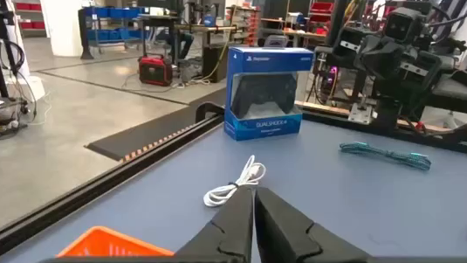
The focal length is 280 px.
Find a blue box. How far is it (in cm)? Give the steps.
Location: (267, 70)
Opposite edges: (266, 135), (271, 48)
Apparent span = sqrt((271 - 266)^2 + (135 - 48)^2) = 87 px
Actual span: about 19.8 cm
Depth = focal length * actual span / apparent span = 280 * 19.8 / 87 = 63.7 cm
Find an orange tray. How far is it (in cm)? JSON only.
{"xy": [100, 242], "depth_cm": 27.8}
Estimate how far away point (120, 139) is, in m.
2.939
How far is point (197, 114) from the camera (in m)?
0.789
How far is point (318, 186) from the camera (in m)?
0.501
